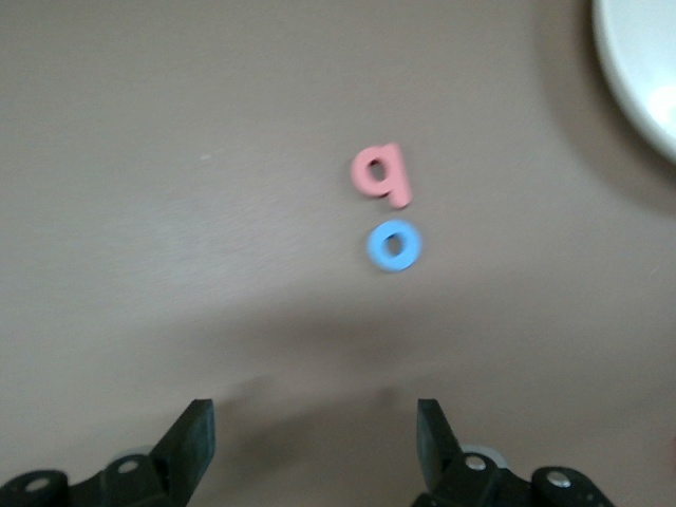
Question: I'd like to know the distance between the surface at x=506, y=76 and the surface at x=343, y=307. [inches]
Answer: Somewhere around 6 in.

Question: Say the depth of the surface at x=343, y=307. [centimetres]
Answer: Close to 21 cm.

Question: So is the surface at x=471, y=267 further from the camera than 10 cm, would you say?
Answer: Yep

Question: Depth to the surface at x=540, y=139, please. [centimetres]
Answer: Its depth is about 23 cm.

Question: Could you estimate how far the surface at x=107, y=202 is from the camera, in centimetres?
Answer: Looks like 20 cm.

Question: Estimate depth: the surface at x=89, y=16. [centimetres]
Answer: About 20 cm from the camera.

